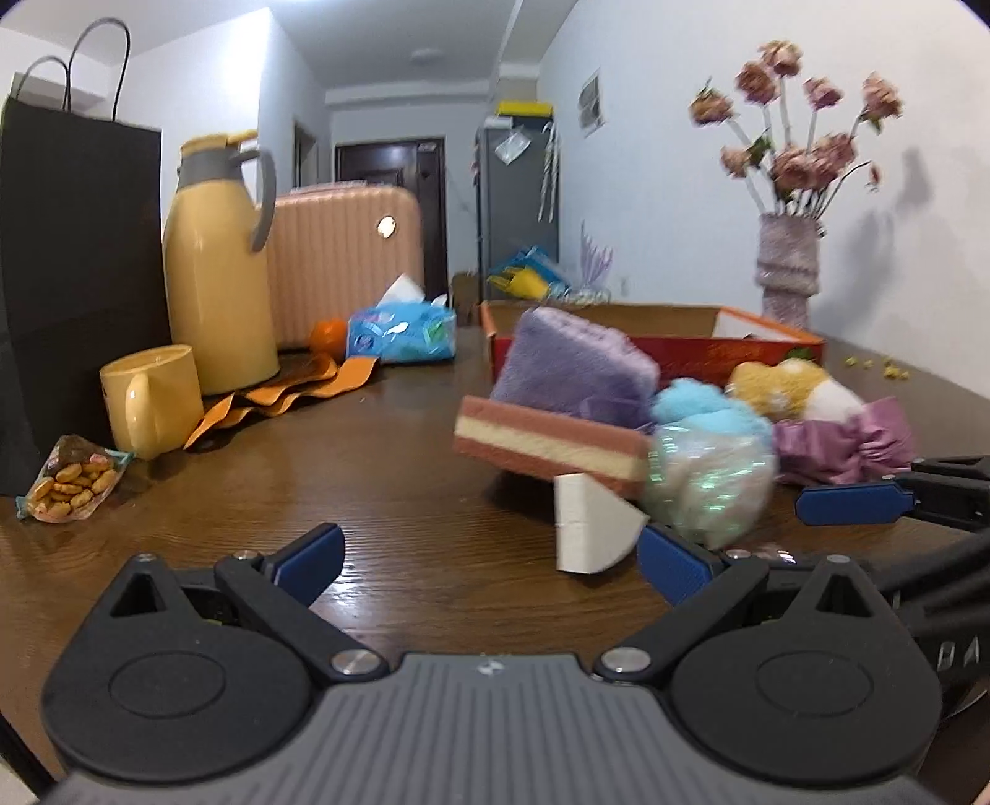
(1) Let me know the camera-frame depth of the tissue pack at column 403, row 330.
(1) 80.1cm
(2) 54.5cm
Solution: (2)
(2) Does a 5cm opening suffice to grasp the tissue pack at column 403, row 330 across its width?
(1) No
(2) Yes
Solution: (1)
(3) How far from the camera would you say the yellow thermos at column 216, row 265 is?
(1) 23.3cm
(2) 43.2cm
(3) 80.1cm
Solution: (2)
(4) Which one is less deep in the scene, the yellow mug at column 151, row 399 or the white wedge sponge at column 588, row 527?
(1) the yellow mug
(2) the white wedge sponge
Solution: (2)
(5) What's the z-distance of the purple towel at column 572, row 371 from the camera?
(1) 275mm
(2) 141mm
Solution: (1)
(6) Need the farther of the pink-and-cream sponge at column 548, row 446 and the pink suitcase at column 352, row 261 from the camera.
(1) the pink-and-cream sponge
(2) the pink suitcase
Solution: (2)
